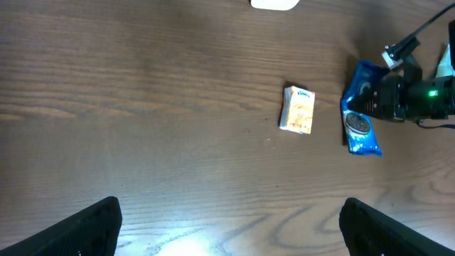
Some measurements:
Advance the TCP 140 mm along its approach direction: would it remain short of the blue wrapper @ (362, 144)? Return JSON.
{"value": true}

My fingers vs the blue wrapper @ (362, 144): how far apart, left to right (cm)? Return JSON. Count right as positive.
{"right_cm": 26}

